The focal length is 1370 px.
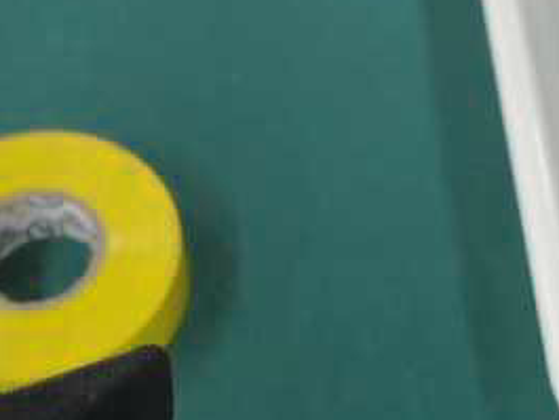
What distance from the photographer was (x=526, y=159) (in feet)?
1.070

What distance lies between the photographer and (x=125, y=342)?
331mm

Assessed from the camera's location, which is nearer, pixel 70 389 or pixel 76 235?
pixel 70 389

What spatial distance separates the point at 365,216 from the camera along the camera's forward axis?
0.369 metres

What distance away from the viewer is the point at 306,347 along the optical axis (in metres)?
0.348

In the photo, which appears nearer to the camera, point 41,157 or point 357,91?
point 41,157

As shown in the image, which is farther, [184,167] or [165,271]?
[184,167]

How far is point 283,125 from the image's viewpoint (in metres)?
0.388

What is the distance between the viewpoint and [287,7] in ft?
1.352

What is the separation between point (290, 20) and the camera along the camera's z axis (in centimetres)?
40.9

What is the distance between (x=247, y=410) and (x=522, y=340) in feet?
0.235

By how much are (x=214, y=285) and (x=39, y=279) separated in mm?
45

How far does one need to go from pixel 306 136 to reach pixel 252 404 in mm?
84

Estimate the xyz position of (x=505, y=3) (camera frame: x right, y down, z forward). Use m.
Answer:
(0.058, -0.053, 0.354)

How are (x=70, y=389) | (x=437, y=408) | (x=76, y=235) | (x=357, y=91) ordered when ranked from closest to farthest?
(x=70, y=389) < (x=437, y=408) < (x=76, y=235) < (x=357, y=91)

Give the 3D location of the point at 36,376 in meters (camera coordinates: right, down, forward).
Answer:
(-0.057, 0.039, 0.326)

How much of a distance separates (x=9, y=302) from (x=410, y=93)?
0.127 meters

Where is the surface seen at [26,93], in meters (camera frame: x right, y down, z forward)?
(-0.071, -0.032, 0.399)

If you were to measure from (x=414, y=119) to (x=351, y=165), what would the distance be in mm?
24

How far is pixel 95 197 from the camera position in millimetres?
355

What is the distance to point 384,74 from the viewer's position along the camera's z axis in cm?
39.6

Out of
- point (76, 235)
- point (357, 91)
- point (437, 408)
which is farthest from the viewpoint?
point (357, 91)
